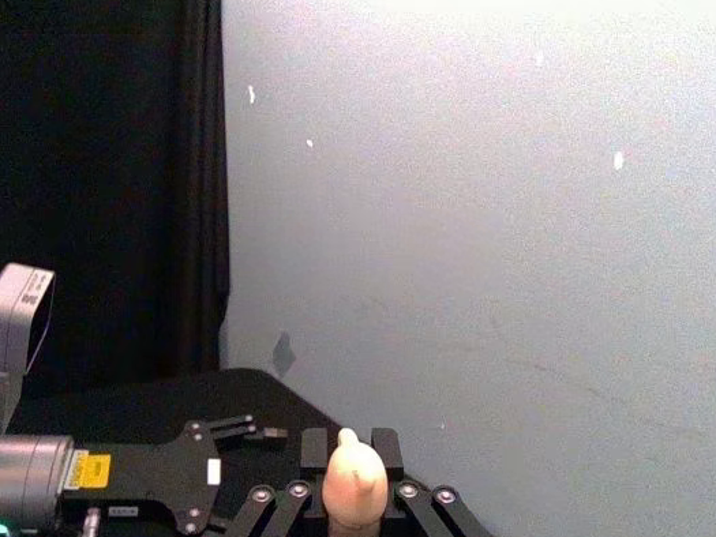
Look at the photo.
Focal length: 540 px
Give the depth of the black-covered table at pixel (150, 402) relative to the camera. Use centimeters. About 73.8 centimeters.
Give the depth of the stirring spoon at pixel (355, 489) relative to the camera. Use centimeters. About 12.6 centimeters.
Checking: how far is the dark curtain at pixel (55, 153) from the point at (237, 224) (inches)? About 12.2 inches.
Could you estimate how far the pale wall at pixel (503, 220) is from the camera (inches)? About 19.7 inches.
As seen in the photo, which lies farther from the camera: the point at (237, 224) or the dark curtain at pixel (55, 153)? The point at (237, 224).
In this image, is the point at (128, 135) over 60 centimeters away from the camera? Yes.
